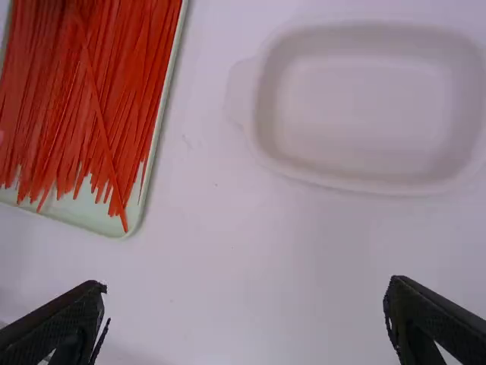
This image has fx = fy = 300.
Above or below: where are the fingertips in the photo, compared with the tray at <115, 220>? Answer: below
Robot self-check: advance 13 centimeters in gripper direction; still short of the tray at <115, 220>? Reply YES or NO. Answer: YES
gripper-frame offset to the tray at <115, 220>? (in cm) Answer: 15.4 centimeters left / 11.7 centimeters down / 22.6 centimeters forward
